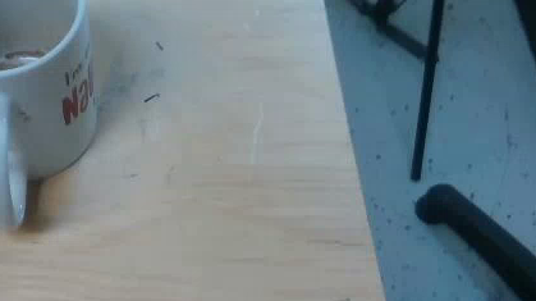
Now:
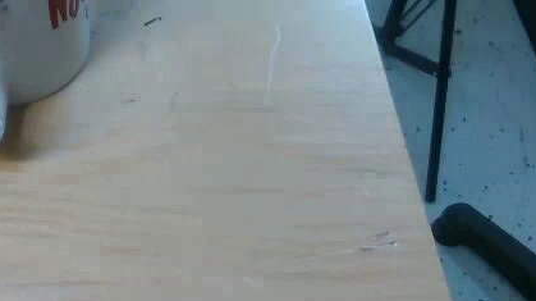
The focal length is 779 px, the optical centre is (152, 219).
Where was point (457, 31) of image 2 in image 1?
[448, 7]
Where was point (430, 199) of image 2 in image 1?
[415, 177]
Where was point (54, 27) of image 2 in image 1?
[67, 124]
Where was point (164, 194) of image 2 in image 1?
[161, 263]
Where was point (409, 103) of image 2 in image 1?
[400, 82]
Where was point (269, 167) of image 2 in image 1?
[251, 238]
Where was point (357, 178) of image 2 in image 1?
[325, 249]
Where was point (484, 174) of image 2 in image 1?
[468, 153]
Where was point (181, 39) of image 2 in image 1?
[176, 114]
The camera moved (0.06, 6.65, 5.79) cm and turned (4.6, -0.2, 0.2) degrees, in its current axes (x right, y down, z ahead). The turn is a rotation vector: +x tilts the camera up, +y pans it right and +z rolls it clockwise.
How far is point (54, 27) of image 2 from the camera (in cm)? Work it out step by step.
Match in image 1: (67, 124)
Lens distortion: small
With the camera's turn undone = (67, 124) rotated by (-4.6, 0.2, -0.2) degrees = (70, 187)
Disparity in y = 187 - 27 = 160 px
Pixels from centre = 187 - 219 = -32 px
Depth = (focal length * move down - pixels from centre * move ahead) / disparity = (779 * 6.65 - (-32) * 5.79) / 160 = (5180.35 - (-185.28)) / 160 = 5365.63 / 160 = 33.5 cm
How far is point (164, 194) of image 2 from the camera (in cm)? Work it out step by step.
Match in image 1: (161, 263)
Lens distortion: small
With the camera's turn undone = (161, 263) rotated by (-4.6, 0.2, -0.2) degrees = (164, 326)
Disparity in y = 326 - 194 = 132 px
Pixels from centre = 326 - 219 = 107 px
Depth = (focal length * move down - pixels from centre * move ahead) / disparity = (779 * 6.65 - 107 * 5.79) / 132 = (5180.35 - 619.53) / 132 = 4560.82 / 132 = 34.6 cm
